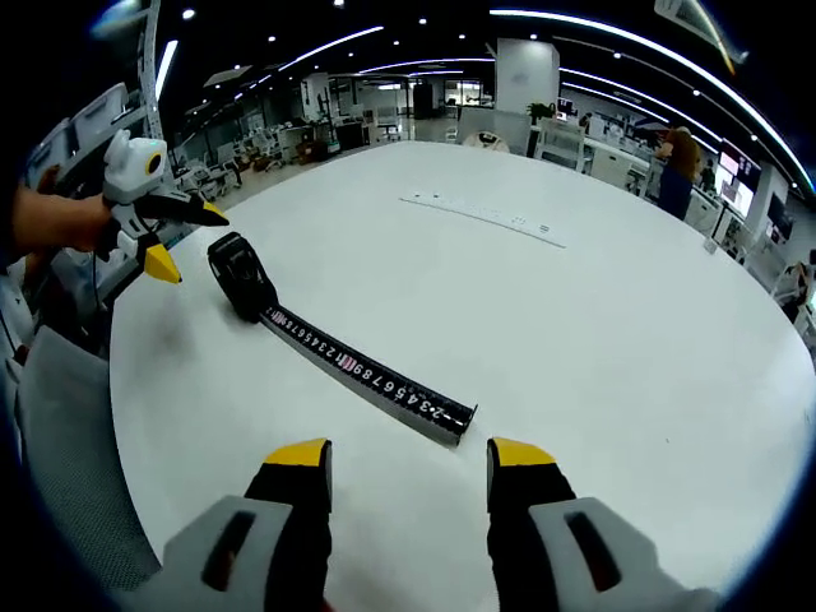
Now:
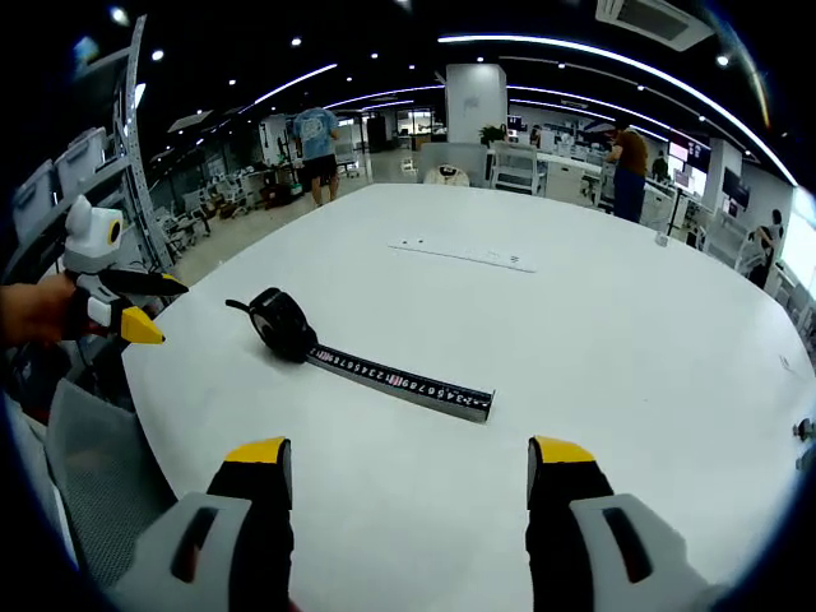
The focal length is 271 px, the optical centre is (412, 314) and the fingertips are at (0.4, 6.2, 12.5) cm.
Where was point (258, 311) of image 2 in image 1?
[212, 258]
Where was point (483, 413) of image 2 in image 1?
[452, 433]
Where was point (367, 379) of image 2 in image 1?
[315, 355]
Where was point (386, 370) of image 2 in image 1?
[340, 347]
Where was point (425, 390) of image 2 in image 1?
[380, 384]
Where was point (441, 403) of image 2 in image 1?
[397, 405]
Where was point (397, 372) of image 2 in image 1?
[351, 353]
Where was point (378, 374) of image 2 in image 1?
[328, 350]
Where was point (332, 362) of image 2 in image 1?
[284, 327]
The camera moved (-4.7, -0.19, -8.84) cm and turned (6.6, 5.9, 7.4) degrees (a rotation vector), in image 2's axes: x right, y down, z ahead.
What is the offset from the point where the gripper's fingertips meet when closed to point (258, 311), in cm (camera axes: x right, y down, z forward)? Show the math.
Match in image 1: (212, 258)
Lens distortion: too large to triangulate
Estimated depth ≈ 28.9 cm
Right of the camera ≈ -18.7 cm
Down from the camera ≈ -0.3 cm
Offset = (right, down, depth) - fingertips = (-18.7, -0.3, 28.9) - (0.4, 6.2, 12.5) = (-19.1, -6.5, 16.4) cm
Between the fingers? no
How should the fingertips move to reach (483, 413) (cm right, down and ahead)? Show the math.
Match in image 1: (452, 433)
Lens distortion: small
Without the rotation = (452, 433) rotated by (-6.6, -5.9, -7.4) degrees = (443, 466)
Disparity in y = 466 - 413 = 53 px
Pixels from centre = 466 - 314 = 152 px
Depth = (focal length * move down - pixels from centre * move ahead) / disparity = (271 * (-0.19) - 152 * (-8.84)) / 53 = (-51.49 - (-1343.68)) / 53 = 1292.19 / 53 = 24.4 cm
Right of the camera ≈ 6.8 cm
Down from the camera ≈ 9.5 cm
Offset = (right, down, depth) - fingertips = (6.8, 9.5, 24.4) - (0.4, 6.2, 12.5) = (6.4, 3.3, 11.9) cm
Between the fingers? no
